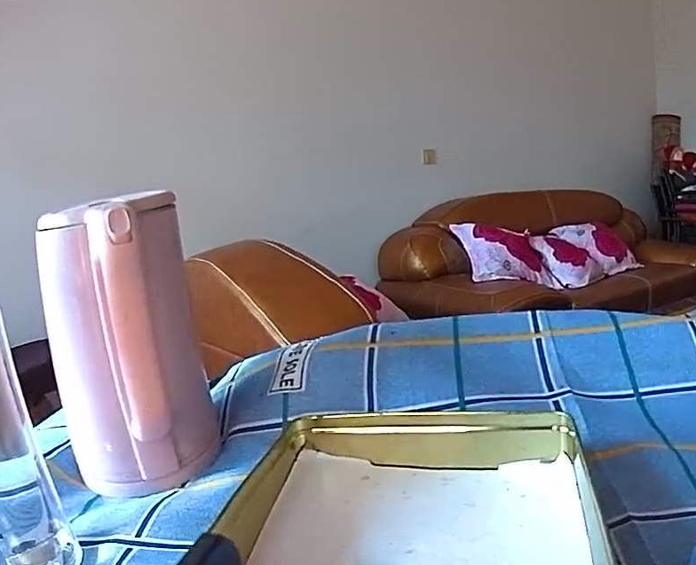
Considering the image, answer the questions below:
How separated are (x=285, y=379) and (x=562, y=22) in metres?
3.887

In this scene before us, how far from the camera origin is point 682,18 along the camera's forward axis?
12.091ft

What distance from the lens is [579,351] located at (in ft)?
1.502

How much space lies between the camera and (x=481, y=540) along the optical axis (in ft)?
0.914

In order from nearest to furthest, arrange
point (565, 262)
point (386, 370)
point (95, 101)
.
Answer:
1. point (386, 370)
2. point (95, 101)
3. point (565, 262)

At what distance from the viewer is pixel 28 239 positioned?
209.3 cm

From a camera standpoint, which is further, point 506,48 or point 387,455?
point 506,48

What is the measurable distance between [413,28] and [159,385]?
9.886 ft

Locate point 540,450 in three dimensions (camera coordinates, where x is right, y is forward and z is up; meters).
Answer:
(0.129, 0.337, -0.112)

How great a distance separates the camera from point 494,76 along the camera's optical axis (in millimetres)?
3196

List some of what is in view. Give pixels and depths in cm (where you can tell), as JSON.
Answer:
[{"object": "tin tray", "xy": [581, 490]}, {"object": "pink kettle", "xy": [125, 346], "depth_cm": 33.2}]

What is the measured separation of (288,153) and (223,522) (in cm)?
251.6

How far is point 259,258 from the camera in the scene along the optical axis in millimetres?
1516

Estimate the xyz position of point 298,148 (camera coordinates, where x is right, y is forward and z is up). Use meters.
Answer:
(-0.262, 2.671, 0.672)

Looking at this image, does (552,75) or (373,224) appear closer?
(373,224)

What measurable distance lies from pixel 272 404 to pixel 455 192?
283.0 centimetres

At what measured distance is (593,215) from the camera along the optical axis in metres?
3.275

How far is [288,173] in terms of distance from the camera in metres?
2.661
